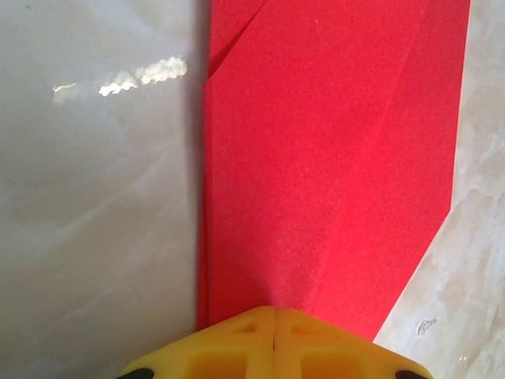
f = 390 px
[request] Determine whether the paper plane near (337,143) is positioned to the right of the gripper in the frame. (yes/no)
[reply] yes
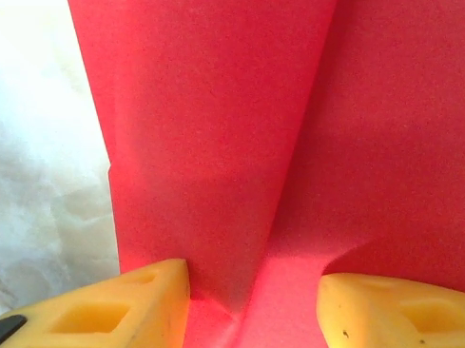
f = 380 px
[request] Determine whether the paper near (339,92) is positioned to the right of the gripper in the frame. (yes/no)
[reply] yes
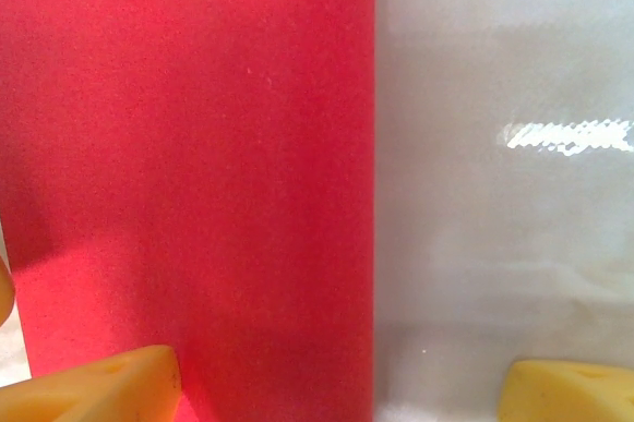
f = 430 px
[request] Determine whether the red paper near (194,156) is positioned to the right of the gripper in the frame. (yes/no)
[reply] no
